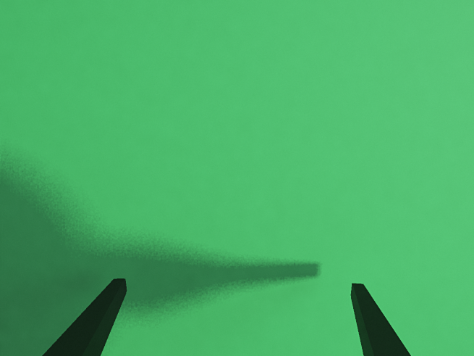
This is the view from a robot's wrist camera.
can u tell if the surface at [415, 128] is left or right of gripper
right

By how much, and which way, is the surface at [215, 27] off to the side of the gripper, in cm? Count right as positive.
-0.5

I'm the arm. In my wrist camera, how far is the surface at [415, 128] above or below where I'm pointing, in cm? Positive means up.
4.3

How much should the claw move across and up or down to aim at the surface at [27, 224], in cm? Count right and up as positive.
(-6.2, 1.3)

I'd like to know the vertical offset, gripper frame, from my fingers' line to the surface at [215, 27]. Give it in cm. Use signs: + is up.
6.8

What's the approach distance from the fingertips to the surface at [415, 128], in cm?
1.1

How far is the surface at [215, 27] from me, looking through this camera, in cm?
12.0

